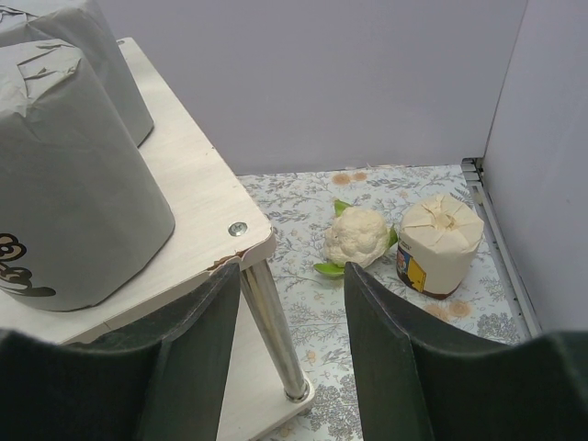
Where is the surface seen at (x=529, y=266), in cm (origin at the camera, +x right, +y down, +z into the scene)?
(37.4, 6.7, 56.8)

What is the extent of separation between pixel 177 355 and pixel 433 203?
0.521 meters

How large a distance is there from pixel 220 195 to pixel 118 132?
86 millimetres

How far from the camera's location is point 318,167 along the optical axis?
82.2cm

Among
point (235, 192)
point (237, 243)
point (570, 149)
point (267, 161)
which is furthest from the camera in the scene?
point (267, 161)

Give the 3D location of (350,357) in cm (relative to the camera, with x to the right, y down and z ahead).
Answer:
(8.0, 18.9, 51.2)

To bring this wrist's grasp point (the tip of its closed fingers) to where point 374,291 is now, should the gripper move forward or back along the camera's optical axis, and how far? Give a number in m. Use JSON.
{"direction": "back", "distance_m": 0.041}

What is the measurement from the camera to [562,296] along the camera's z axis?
1.574 feet

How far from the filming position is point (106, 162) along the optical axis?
16.8cm

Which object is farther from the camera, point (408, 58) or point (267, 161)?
point (267, 161)

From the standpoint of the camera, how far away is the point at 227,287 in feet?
0.397

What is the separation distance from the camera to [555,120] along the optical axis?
1.629 ft

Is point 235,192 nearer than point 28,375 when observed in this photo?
No

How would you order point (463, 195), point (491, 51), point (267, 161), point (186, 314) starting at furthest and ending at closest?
1. point (267, 161)
2. point (463, 195)
3. point (491, 51)
4. point (186, 314)

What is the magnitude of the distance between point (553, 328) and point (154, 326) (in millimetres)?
588

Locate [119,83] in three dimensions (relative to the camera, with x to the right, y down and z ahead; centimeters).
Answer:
(-13.6, -11.1, 28.0)

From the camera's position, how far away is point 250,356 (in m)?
0.465

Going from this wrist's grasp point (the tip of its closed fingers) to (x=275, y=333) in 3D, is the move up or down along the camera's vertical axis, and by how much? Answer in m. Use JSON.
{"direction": "down", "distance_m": 0.075}

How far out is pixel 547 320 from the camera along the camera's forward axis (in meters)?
0.516

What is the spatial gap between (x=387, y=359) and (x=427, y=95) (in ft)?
2.313

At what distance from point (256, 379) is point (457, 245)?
31.3cm

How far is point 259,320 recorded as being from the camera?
292 millimetres

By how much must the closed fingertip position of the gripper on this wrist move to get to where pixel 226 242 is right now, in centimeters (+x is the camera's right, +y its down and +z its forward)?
(-4.0, -0.8, 7.0)

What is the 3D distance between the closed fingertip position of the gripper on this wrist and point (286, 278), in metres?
0.478

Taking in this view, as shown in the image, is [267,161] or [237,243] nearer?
[237,243]

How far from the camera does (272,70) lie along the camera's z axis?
2.210 feet

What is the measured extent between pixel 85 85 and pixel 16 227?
68mm
